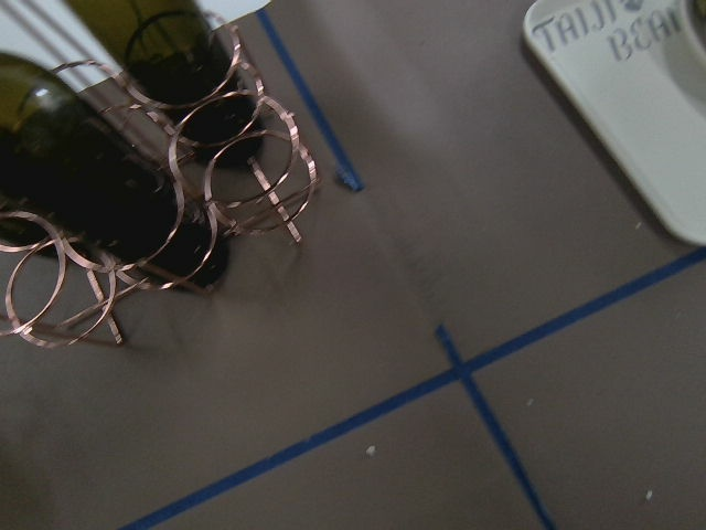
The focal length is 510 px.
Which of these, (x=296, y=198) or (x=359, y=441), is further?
(x=296, y=198)

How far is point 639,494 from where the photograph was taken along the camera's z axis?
395 mm

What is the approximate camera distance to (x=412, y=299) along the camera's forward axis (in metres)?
0.43

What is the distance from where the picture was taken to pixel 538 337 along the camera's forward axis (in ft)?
1.37

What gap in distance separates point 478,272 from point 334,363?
142mm

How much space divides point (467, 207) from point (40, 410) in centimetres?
39.8

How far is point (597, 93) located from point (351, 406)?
341mm

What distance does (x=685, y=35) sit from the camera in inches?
17.52

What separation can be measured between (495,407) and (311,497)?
0.16m

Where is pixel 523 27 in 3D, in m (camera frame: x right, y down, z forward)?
(0.152, -0.216, 0.460)

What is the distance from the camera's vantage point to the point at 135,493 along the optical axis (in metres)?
0.42

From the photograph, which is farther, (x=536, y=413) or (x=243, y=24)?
(x=243, y=24)

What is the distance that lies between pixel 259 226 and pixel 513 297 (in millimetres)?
223

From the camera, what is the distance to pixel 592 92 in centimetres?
44.6

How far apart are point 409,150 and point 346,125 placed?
0.06m

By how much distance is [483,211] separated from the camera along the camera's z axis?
43.6 cm

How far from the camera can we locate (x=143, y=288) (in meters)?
0.44

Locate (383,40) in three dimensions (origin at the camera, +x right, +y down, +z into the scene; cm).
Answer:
(2.7, -20.7, 46.7)

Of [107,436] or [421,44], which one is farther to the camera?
[421,44]

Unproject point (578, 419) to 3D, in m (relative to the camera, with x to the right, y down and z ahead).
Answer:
(0.179, 0.120, 0.407)

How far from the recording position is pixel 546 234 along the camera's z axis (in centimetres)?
42.8
